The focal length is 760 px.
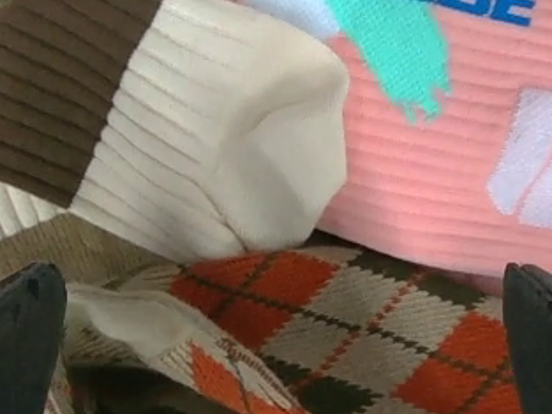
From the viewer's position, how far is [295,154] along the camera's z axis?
0.199m

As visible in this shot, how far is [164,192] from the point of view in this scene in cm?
21.0

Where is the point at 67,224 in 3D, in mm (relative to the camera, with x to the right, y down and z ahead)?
(-61, 5, 225)

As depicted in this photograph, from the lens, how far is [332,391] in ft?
0.650

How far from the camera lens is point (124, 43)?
0.663 feet

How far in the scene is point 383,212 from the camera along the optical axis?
0.679 feet

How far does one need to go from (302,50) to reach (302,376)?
8.5 centimetres

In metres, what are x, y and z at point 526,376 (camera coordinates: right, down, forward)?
(0.044, 0.030, 0.136)

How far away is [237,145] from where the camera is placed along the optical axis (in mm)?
204

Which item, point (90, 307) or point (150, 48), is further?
point (150, 48)

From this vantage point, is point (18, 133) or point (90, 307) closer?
point (90, 307)

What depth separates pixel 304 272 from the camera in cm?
21.1

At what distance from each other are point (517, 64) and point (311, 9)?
0.056 meters

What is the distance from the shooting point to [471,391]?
0.193 meters

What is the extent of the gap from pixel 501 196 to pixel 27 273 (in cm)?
13.1

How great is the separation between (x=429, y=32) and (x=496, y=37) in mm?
18

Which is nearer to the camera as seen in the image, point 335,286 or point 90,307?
point 90,307

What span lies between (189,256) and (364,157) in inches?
2.22

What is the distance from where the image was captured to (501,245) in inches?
8.43

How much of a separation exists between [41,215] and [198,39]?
72 millimetres

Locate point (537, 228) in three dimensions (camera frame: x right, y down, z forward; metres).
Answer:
(0.074, 0.006, 0.217)
